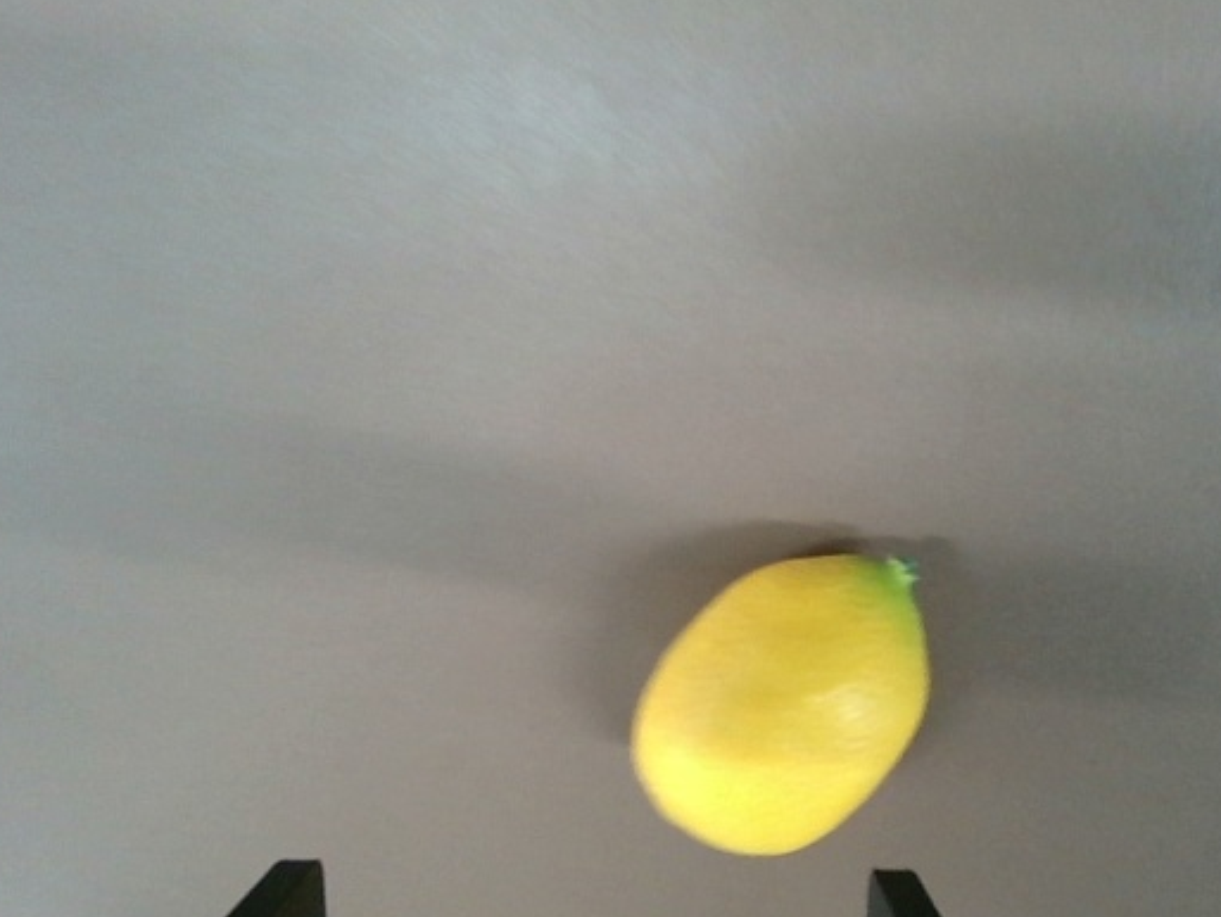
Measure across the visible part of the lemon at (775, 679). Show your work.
Actual size ~ 6.2 cm
Edge pixels: (703, 607), (880, 783)
Size in the image = sqrt((880 - 703)**2 + (783 - 607)**2) = 250 px
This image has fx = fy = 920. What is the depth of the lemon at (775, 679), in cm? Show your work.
Depth = focal length * actual size / size in the image = 920 * 6.2 / 250 = 22.8 cm
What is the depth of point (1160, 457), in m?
0.228
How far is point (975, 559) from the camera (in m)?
0.246
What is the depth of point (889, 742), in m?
0.217
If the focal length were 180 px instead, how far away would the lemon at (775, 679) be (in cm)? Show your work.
Depth = focal length * actual size / size in the image = 180 * 6.2 / 250 = 4.5 cm
